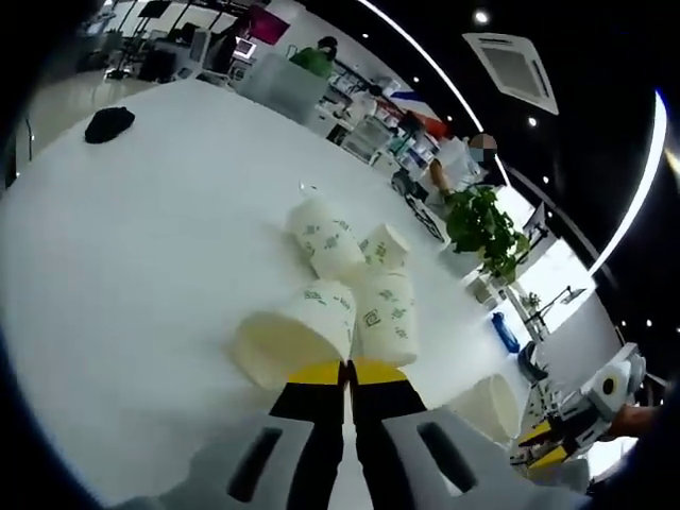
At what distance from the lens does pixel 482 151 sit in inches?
53.53

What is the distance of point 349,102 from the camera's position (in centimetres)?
329.6

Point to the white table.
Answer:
[128,244]

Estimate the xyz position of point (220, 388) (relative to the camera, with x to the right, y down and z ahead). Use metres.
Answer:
(-0.086, 0.092, 0.115)

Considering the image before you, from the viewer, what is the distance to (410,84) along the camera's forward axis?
3.882 m

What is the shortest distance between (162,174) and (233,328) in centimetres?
21.2

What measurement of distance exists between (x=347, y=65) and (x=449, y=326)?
487.7cm

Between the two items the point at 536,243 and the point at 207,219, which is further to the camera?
the point at 536,243

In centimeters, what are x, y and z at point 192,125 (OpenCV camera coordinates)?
(-29.6, -24.7, 30.6)

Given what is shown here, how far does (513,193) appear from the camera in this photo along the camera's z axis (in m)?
4.467

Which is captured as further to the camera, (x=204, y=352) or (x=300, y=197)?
(x=300, y=197)

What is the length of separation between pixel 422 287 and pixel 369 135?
2697 millimetres

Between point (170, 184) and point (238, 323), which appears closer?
point (238, 323)

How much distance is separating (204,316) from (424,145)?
5.906 metres

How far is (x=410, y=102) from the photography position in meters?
4.290

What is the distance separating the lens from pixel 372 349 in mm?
179

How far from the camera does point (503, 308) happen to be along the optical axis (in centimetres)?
97.6

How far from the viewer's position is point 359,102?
10.279ft
